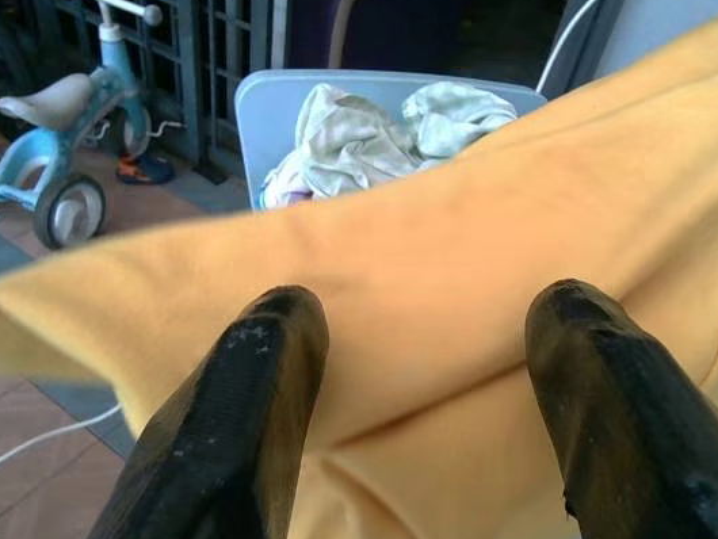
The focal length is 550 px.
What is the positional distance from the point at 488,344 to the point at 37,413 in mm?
1020

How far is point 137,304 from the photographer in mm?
103

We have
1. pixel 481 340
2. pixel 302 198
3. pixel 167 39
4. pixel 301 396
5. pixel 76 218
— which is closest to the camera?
pixel 301 396

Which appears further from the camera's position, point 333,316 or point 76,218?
point 76,218

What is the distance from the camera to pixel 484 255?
11.9cm

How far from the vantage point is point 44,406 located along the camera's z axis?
936 millimetres

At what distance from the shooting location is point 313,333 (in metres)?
0.090

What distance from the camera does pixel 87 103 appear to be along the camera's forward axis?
1238 millimetres

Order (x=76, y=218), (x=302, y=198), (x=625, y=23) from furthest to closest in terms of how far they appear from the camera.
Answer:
(x=76, y=218) → (x=625, y=23) → (x=302, y=198)

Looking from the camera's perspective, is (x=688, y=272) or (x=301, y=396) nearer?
(x=301, y=396)

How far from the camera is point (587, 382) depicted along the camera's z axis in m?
0.074

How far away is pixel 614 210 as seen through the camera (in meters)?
0.121

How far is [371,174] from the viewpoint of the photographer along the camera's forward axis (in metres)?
0.443

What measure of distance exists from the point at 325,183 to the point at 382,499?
1.162 feet

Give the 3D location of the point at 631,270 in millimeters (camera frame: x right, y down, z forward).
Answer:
(59, 0, 116)

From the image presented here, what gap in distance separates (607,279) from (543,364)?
0.112 ft

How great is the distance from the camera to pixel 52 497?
0.842m

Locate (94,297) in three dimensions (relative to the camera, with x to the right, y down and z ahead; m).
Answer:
(-0.047, 0.005, 0.100)

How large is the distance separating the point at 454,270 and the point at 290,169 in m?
0.362

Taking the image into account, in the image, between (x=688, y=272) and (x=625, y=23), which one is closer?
(x=688, y=272)

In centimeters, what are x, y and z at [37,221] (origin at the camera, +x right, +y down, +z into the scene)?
(-62.2, -9.2, 109.3)

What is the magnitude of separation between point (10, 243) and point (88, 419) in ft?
1.560

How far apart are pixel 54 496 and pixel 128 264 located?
35.96 inches
